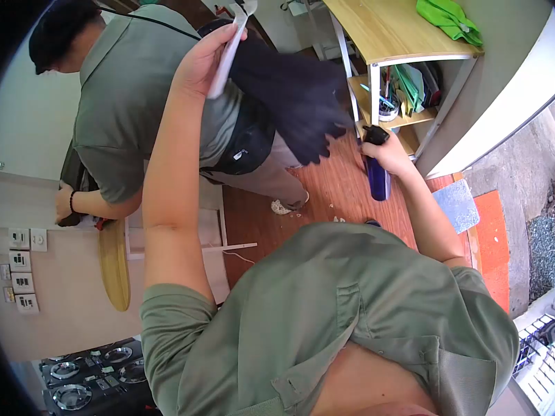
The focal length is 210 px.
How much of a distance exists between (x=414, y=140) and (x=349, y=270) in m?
0.940

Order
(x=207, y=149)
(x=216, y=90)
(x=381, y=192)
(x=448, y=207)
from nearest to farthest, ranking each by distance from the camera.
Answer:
(x=216, y=90)
(x=381, y=192)
(x=207, y=149)
(x=448, y=207)

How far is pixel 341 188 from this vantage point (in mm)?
1242

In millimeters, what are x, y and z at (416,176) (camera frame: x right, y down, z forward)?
(226, -54, 295)

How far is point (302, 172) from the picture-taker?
4.394ft

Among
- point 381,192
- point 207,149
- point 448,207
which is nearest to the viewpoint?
point 381,192

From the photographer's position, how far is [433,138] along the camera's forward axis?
658 mm

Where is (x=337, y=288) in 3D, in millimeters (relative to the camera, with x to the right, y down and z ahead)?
(65, 91, 221)

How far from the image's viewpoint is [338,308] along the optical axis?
0.199m

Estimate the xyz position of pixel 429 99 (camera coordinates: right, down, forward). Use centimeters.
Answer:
(47.6, -36.2, 49.1)

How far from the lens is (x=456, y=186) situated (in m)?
0.759

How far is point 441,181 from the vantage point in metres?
0.978

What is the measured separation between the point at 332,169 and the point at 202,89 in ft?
3.726

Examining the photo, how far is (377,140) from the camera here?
306 millimetres

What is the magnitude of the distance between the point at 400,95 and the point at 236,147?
53.3 centimetres

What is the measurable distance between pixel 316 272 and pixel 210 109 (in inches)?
17.86

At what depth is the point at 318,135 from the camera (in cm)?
44.1

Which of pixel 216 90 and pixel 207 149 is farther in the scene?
pixel 207 149

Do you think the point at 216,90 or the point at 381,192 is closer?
the point at 216,90

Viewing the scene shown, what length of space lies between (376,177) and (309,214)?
35.92 inches

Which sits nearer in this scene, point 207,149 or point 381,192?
point 381,192

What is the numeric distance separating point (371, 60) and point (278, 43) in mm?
1498

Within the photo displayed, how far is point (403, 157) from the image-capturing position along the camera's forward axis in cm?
29.8
